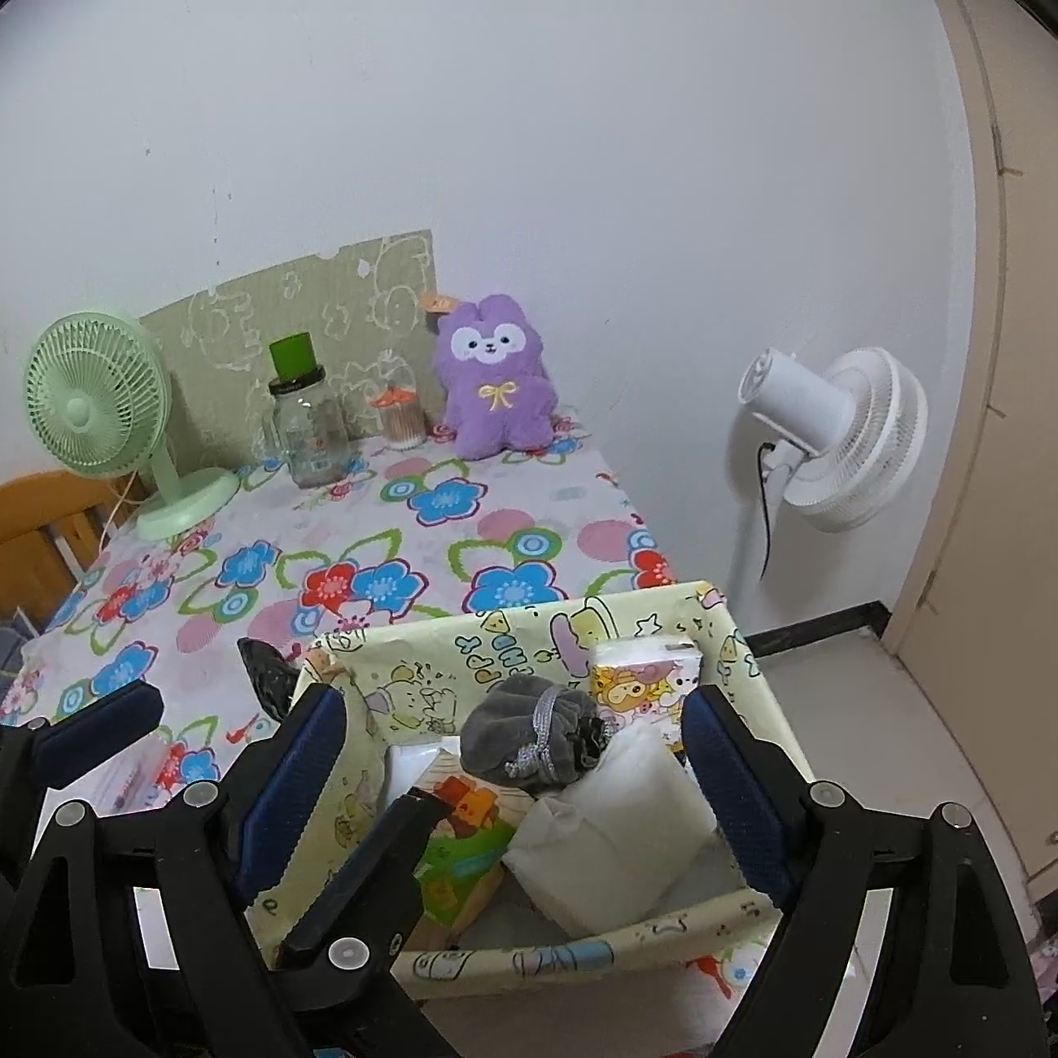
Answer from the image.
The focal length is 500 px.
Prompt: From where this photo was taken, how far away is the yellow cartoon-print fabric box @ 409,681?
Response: Roughly 23.9 centimeters

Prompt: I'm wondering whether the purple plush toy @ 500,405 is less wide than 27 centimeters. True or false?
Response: True

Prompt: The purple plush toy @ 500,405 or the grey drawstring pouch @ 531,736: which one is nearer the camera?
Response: The grey drawstring pouch

